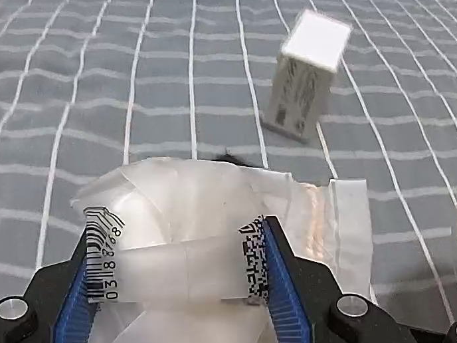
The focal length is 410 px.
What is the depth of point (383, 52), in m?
0.39
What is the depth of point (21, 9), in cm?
42.9
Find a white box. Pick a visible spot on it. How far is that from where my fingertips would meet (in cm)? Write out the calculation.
Where the fingertips would meet: at (179, 242), depth ≈ 13.1 cm
White box: at (307, 78), depth ≈ 25.7 cm
Ahead = object depth − fingertip depth = 25.7 − 13.1 = 12.6 cm
Right of the fingertips ≈ 8.3 cm
Down from the fingertips ≈ -7.2 cm
Total distance = √(ahead² + right² + down²) = √(12.6² + 8.3² + (-7.2)²) = 16.7 cm
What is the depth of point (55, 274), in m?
0.09
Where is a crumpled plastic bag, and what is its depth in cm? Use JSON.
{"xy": [204, 337], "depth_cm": 10.1}
